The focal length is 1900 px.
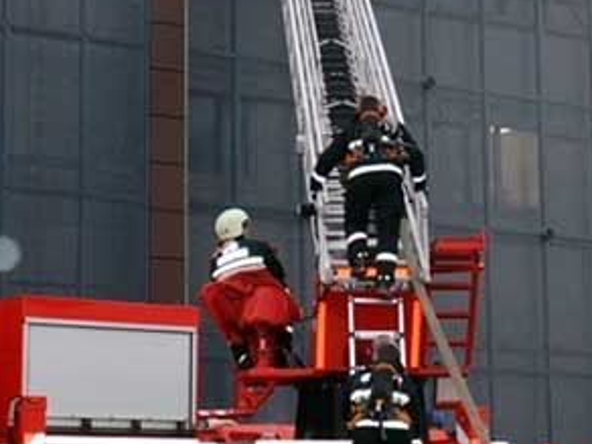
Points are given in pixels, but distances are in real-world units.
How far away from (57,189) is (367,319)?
956cm

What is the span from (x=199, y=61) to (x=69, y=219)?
2947 mm

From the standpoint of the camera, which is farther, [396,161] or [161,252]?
[161,252]

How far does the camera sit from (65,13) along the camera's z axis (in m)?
23.4

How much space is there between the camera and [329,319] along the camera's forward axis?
14132 millimetres

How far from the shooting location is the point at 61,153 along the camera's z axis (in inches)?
909

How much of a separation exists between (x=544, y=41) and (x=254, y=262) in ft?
44.5

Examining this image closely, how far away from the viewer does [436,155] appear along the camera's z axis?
26.1 metres

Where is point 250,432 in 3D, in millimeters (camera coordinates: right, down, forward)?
(-321, 1504, 13661)

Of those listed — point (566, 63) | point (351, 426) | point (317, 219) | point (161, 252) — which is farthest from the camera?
point (566, 63)

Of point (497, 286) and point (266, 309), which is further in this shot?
point (497, 286)

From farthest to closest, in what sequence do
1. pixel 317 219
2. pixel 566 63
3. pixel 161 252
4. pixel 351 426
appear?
pixel 566 63 > pixel 161 252 > pixel 317 219 > pixel 351 426

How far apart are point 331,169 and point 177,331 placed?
64.0 inches

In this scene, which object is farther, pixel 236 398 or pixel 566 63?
pixel 566 63

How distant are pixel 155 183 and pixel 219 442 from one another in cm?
1025

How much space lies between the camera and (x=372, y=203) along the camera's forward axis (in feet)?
45.7

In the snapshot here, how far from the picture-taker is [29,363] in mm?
13022

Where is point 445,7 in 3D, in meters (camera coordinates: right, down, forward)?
(2.09, -3.01, 26.62)

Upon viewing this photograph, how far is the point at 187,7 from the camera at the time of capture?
24402 millimetres

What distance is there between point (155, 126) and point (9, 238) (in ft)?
7.73

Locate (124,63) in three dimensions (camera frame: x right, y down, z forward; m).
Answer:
(-2.08, -1.94, 23.65)

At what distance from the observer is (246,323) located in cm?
1461

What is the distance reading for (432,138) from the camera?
2613 centimetres
